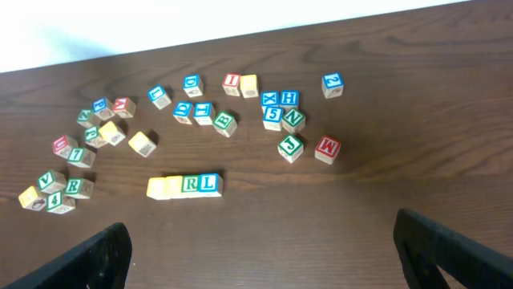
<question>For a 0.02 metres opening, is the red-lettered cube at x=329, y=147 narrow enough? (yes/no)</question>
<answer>no</answer>
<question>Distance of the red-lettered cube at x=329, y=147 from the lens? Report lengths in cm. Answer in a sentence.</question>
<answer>Looking through the camera, the red-lettered cube at x=329, y=147 is about 40.0 centimetres away.</answer>
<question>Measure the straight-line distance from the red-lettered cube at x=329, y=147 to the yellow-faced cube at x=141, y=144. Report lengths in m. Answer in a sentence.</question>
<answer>The vector from the red-lettered cube at x=329, y=147 to the yellow-faced cube at x=141, y=144 has a length of 0.327 metres.</answer>
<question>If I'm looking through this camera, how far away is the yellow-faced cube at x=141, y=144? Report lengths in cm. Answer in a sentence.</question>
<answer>Seen from the camera, the yellow-faced cube at x=141, y=144 lies at a depth of 47.0 centimetres.</answer>
